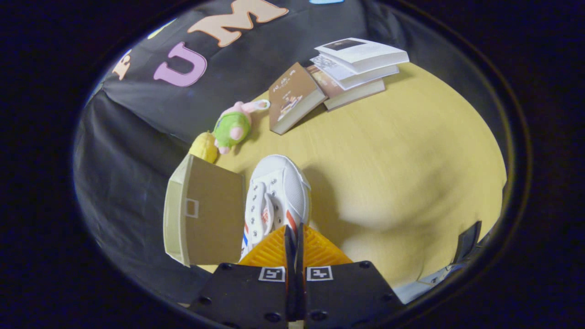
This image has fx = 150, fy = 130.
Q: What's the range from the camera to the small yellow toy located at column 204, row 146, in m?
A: I'd estimate 0.502 metres.
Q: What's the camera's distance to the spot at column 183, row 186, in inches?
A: 9.0 inches or so.
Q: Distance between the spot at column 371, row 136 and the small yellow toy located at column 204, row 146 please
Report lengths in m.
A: 0.560 metres
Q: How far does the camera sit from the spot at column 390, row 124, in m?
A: Depth: 0.237 metres.
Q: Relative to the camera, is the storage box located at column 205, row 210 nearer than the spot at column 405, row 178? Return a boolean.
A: False
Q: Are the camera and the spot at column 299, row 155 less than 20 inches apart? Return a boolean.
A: True
